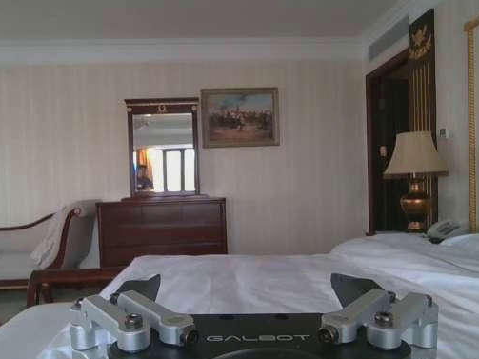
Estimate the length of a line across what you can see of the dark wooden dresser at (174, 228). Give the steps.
True size: about 113.5 cm
Edge pixels: (99, 234), (225, 225)
Size in pixels = sqrt((225 - 99)^2 + (234 - 225)^2) = 126 px
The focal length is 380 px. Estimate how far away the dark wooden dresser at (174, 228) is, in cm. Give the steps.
Distance = focal length * true size / size in pixels = 380 * 113.5 / 126 = 342.3 cm
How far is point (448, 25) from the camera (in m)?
2.63
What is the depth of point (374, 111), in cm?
381.3
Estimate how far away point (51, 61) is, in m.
3.73
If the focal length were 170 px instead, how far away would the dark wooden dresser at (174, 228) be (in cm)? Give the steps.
Distance = focal length * true size / size in pixels = 170 * 113.5 / 126 = 153.1 cm
